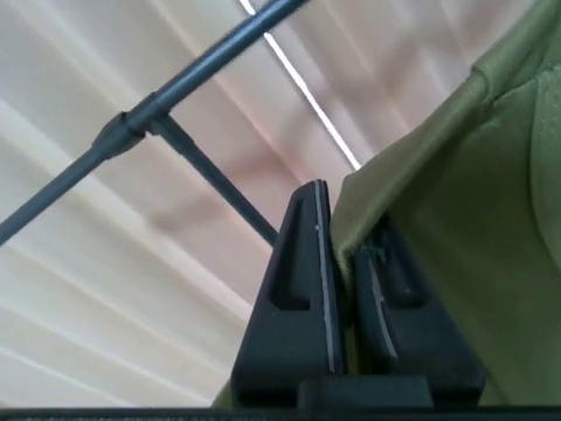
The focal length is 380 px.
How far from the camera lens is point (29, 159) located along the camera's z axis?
2.307 feet

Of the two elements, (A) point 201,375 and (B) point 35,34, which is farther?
(A) point 201,375

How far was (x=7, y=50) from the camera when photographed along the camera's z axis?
58.9 cm

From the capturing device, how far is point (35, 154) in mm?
695

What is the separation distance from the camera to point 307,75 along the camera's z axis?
0.608 meters

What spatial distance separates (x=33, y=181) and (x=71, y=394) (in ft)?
2.240

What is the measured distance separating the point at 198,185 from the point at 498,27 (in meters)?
0.615

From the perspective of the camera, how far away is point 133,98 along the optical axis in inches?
25.49

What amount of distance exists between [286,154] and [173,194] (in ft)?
0.768

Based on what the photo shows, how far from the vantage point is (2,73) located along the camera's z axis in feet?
1.981

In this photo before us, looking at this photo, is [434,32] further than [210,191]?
No

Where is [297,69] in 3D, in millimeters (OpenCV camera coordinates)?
(25, -224, 604)

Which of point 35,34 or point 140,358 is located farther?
point 140,358

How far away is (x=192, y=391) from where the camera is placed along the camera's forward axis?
1177mm

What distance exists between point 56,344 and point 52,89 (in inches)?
26.67

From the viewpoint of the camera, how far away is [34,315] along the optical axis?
0.928 meters

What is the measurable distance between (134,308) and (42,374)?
0.355 m

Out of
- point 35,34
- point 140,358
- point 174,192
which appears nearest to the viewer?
point 35,34

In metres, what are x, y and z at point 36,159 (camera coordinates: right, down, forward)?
(-0.437, -0.091, 0.704)

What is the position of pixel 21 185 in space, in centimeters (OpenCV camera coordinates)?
(-48.5, -4.7, 73.6)

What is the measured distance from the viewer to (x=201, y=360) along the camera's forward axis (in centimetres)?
108.3

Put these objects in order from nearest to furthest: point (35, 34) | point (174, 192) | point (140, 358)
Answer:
point (35, 34), point (174, 192), point (140, 358)

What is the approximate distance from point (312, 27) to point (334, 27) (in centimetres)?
3.9
